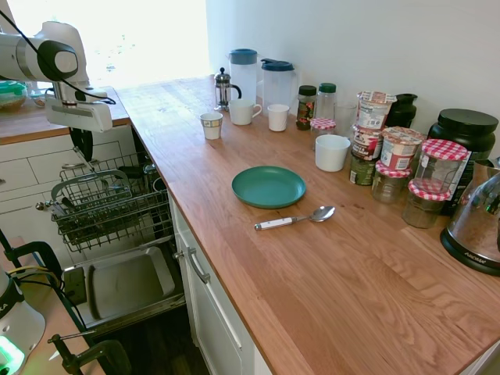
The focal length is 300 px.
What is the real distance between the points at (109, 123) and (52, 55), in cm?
20.1
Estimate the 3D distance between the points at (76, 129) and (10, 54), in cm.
23.5
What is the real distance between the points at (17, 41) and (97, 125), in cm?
23.2
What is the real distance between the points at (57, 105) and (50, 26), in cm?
20.2
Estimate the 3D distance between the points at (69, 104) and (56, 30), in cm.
17.2
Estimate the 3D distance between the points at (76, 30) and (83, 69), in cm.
9.2
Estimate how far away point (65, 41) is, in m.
0.711
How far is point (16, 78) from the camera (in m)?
0.690
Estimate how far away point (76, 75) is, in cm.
76.1
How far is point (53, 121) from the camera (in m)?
0.848
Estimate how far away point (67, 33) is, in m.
0.719
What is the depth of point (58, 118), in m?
0.837
